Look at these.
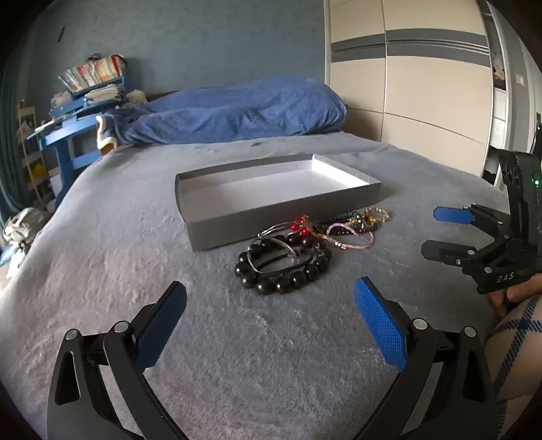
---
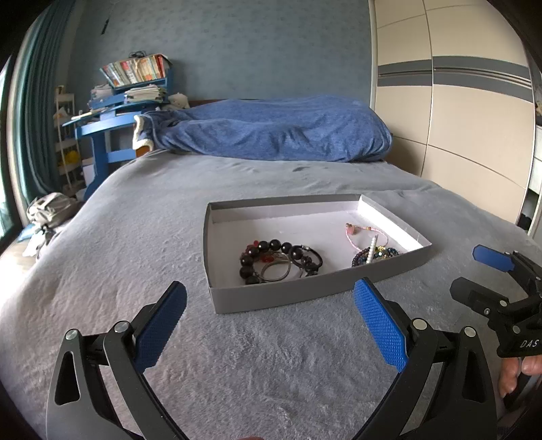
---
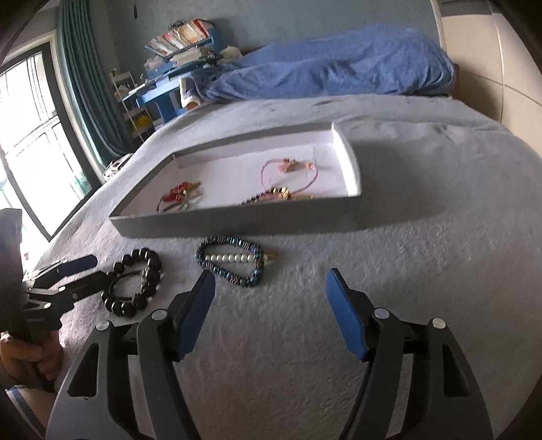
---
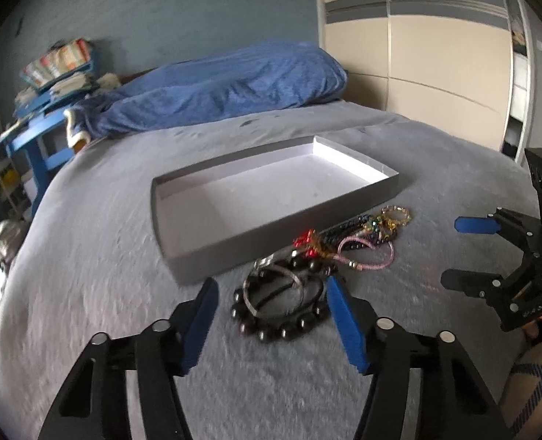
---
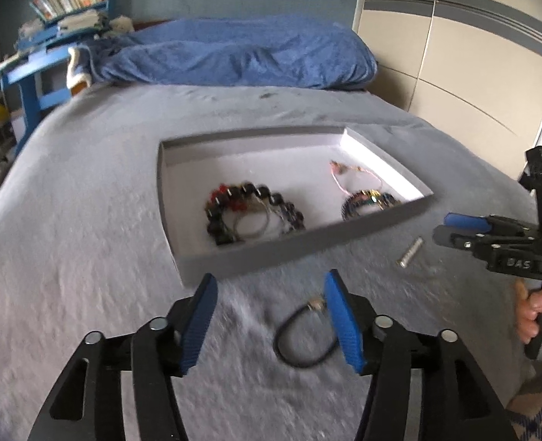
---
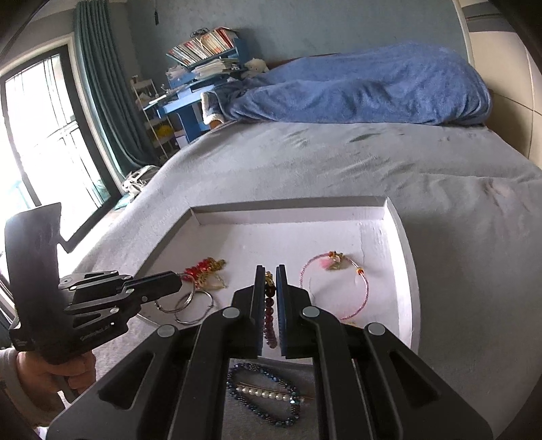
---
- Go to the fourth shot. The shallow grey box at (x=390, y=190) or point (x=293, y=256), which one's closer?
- That's point (x=293, y=256).
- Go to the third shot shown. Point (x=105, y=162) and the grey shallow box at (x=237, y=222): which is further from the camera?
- I think point (x=105, y=162).
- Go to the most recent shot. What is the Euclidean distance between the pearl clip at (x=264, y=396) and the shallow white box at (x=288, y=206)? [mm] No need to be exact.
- I'd say 218 mm.
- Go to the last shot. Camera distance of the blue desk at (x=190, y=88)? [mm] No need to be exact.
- 1220 mm, roughly.
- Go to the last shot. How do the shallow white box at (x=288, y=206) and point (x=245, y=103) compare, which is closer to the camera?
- The shallow white box at (x=288, y=206) is closer to the camera.
